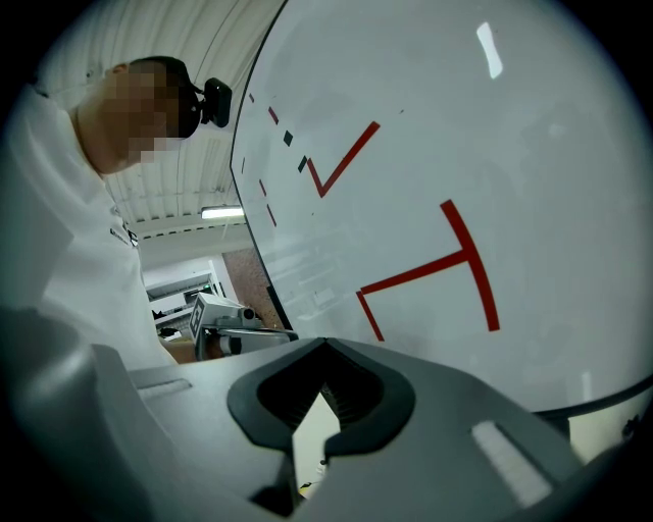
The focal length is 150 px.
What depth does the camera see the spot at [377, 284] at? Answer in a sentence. Seen from the camera, the spot at [377, 284] lies at a depth of 18.3 centimeters.
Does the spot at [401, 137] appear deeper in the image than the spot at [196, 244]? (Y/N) N
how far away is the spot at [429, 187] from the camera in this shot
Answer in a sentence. The camera is separated from the spot at [429, 187] by 11.0 centimeters.
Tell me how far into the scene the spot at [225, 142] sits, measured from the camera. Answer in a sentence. From where the picture was taken, the spot at [225, 142] is about 129.9 centimeters away.
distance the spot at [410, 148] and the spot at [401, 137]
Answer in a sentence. As the crow flies, the spot at [410, 148] to the spot at [401, 137] is 1.4 centimeters.
